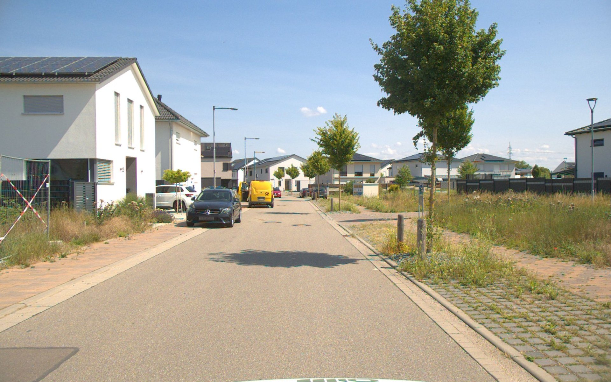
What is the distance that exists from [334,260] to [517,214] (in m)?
6.09

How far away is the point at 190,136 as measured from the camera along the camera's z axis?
4167 centimetres

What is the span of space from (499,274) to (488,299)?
1.70 metres

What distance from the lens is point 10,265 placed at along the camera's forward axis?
937 centimetres

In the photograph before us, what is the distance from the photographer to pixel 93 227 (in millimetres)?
16028

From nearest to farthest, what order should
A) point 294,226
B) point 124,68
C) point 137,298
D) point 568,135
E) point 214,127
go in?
1. point 137,298
2. point 294,226
3. point 124,68
4. point 214,127
5. point 568,135

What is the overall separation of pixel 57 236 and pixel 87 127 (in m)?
9.22

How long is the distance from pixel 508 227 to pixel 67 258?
1057 cm

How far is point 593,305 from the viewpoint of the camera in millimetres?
6422

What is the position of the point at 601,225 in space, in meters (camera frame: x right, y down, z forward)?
(6.21, 0.76, 10.95)

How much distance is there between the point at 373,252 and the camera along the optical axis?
12.7 metres

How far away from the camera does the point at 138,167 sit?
26.8 m

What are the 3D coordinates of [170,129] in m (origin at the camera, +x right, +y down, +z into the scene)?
(-9.70, -3.84, 35.67)

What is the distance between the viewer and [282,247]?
13.5 m

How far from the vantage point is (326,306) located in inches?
263

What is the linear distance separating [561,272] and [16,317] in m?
8.20

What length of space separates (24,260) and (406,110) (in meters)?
8.03

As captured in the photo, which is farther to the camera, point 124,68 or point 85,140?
point 124,68

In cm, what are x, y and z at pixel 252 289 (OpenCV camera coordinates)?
(-87, 147, 775)

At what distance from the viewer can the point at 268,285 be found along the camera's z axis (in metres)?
8.09

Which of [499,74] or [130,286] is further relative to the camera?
[499,74]

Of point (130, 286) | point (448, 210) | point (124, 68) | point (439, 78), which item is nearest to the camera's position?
point (130, 286)

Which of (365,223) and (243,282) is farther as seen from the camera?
(365,223)
